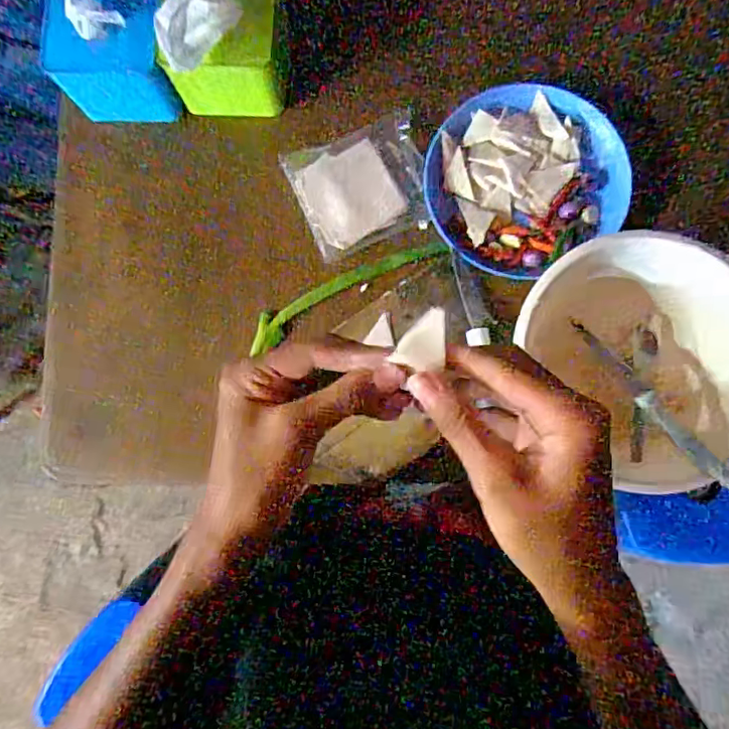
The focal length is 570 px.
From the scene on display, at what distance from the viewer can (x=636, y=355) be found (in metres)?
0.619

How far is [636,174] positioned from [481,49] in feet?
0.728

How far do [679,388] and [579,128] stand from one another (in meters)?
0.307

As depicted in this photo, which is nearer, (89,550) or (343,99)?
(343,99)

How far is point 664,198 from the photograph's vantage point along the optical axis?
596 millimetres

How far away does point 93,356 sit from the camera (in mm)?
1437

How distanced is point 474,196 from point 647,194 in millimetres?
182

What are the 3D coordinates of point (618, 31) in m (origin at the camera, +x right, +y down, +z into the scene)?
(0.259, -0.339, 0.580)

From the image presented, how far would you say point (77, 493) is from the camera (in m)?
1.461

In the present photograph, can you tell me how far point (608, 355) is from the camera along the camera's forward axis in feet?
2.039

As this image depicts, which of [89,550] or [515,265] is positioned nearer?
[515,265]

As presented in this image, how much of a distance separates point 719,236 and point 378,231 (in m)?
0.350

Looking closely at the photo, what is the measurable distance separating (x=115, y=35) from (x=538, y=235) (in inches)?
20.44

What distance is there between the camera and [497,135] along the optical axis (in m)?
0.650

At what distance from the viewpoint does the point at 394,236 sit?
65.8cm

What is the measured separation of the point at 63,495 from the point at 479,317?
1.279 m

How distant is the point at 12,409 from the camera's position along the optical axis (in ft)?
4.675

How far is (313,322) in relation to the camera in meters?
0.646

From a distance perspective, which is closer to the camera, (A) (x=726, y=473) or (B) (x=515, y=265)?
(A) (x=726, y=473)

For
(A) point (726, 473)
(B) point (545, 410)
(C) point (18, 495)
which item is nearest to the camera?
(B) point (545, 410)

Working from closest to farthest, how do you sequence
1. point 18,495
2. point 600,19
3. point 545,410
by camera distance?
point 545,410, point 600,19, point 18,495

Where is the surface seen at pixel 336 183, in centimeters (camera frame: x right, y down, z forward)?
(-3.2, -21.2, 66.8)

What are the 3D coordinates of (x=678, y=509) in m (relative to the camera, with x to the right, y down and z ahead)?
(0.283, 0.131, 0.514)
